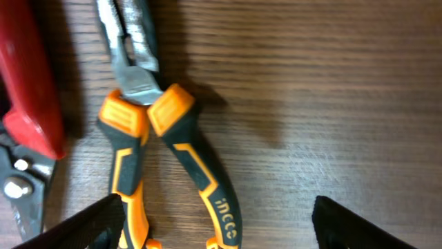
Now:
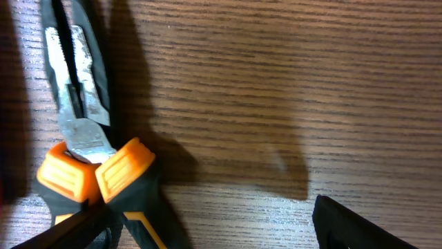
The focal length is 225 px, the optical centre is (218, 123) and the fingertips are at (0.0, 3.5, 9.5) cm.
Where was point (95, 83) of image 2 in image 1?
[145, 34]
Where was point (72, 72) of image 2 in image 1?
[122, 24]
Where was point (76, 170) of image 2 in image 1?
[130, 111]
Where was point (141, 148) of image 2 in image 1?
[182, 91]
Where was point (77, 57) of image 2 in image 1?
[125, 11]
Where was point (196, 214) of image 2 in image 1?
[224, 151]
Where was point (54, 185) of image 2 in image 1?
[115, 123]
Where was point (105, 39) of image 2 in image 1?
out of view
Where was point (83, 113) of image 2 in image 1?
[132, 61]
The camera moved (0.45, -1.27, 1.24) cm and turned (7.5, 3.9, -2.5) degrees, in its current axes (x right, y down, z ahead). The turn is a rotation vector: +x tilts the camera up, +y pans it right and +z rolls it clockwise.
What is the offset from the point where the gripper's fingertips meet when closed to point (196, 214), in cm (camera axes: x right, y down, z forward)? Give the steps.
Same point in image 1: (224, 151)
Lens distortion: small
Corrected for the turn = (224, 151) rotated by (-7.5, -3.9, 2.5) degrees = (207, 182)
Disparity in y = 182 − 214 = -32 px
Pixels from centre = 182 − 123 = 59 px
Depth = (focal length × move down − pixels from centre × move ahead) ÷ disparity = (225 × (-1.27) − 59 × 1.24) ÷ (-32) = (-285.75 − 73.16) ÷ (-32) = -358.91 ÷ (-32) = 11.2 cm
Right of the camera = (x − centre x) × depth ÷ focal length = (196 − 218) × 11.2 ÷ 225 = -1.1 cm
Down from the camera = (y − centre y) × depth ÷ focal length = (214 − 123) × 11.2 ÷ 225 = 4.5 cm
Offset = (right, down, depth) − fingertips = (-1.1, 4.5, 11.2) − (0.0, 3.5, 9.5) = (-1.1, 1.0, 1.7) cm
Between the fingers? maybe
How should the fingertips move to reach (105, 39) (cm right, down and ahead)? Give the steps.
Same point in image 1: out of view, so can't triangulate
Estimated depth ≈ 8.3 cm
Right of the camera = (x − centre x) × depth ÷ focal length = (105 − 218) × 8.3 ÷ 225 = -4.2 cm
Down from the camera = (y − centre y) × depth ÷ focal length = (39 − 123) × 8.3 ÷ 225 = -3.1 cm
Offset = (right, down, depth) − fingertips = (-4.2, -3.1, 8.3) − (0.0, 3.5, 9.5) = (-4.2, -6.6, -1.2) cm
Between the fingers? no
